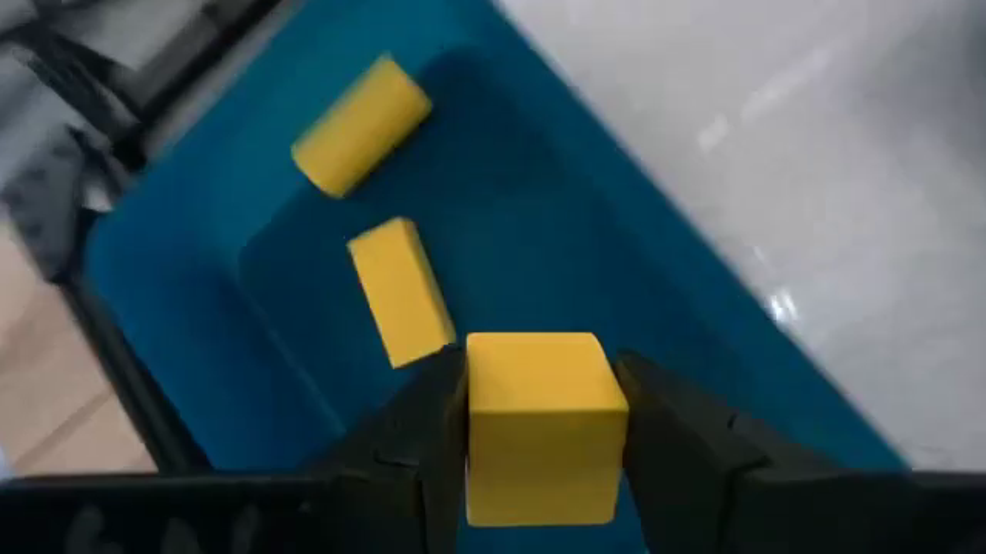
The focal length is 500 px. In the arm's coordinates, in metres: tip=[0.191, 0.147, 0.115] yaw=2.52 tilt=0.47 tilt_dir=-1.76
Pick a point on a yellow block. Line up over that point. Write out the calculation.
Yellow block: at (549, 410)
Spot straight below the gripper: (543, 368)
Offset right in the picture ≈ 0.003 m
Offset up in the picture ≈ -0.005 m
Picture right, in the arm's axes = (cos(yaw), sin(yaw)) = (cos(2.52), sin(2.52)) = (-0.813, 0.582)
Picture up, in the arm's axes = (-sin(yaw), cos(yaw)) = (-0.582, -0.813)
Move = offset right × picture right + offset up × picture up = 0.003 × (-0.813, 0.582) + (-0.005) × (-0.582, -0.813) = (0.000, 0.006) m
New position = tip + move = (0.191, 0.147) + (0.000, 0.006) = (0.191, 0.153) m
Length of the move = √(0.000² + 0.006²) = 0.006 m
Lined up already (within 0.02 m)? 0.006 < 0.02, so yes
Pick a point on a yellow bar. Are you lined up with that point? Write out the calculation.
Yellow bar: at (402, 291)
Spot straight below the gripper: (543, 368)
Offset right in the picture ≈ -0.080 m
Offset up in the picture ≈ 0.025 m
Picture right, in the arm's axes = (cos(yaw), sin(yaw)) = (cos(2.52), sin(2.52)) = (-0.813, 0.582)
Picture up, in the arm's axes = (-sin(yaw), cos(yaw)) = (-0.582, -0.813)
Move = offset right × picture right + offset up × picture up = -0.080 × (-0.813, 0.582) + 0.025 × (-0.582, -0.813) = (0.050, -0.067) m
New position = tip + move = (0.191, 0.147) + (0.050, -0.067) = (0.241, 0.080) m
Length of the move = √(0.050² + (-0.067)²) = 0.084 m
Lined up (within 0.02 m)? 0.084 ≥ 0.02, so no
